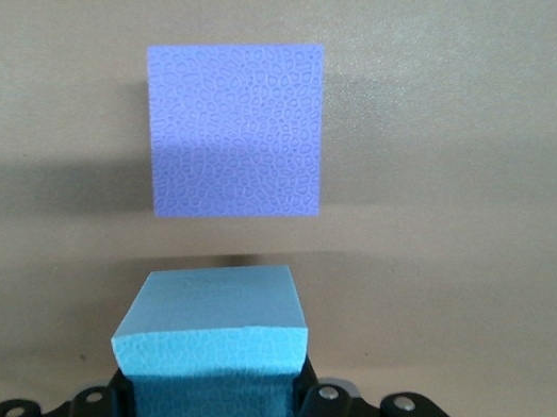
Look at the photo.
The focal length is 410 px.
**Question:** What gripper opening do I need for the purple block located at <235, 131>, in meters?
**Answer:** 0.055 m, roughly.

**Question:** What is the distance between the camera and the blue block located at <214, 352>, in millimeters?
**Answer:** Roughly 129 mm from the viewpoint.

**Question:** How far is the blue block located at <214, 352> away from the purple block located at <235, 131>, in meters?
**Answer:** Best guess: 0.071 m.

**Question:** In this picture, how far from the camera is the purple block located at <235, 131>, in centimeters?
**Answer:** I'd estimate 13.3 cm.

